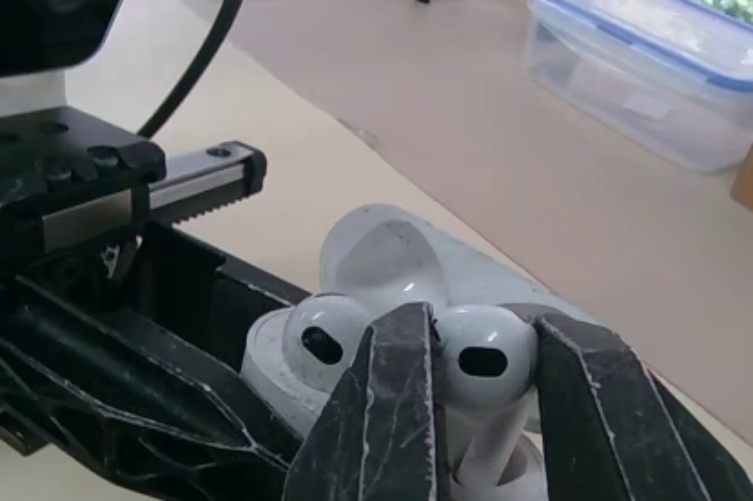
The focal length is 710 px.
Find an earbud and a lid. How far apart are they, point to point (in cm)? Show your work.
Earbud: at (323, 327), depth ≈ 10.7 cm
Lid: at (735, 55), depth ≈ 47.6 cm
Gap in the image plane ≈ 26.2 cm
Depth gap = 47.6 - 10.7 = 36.9 cm
Straight-line distance = √(gap in the image plane² + depth gap²) = √(26.2² + 36.9²) = 45.3 cm
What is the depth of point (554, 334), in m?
0.091
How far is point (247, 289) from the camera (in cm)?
13.9
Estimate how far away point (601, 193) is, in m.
0.438
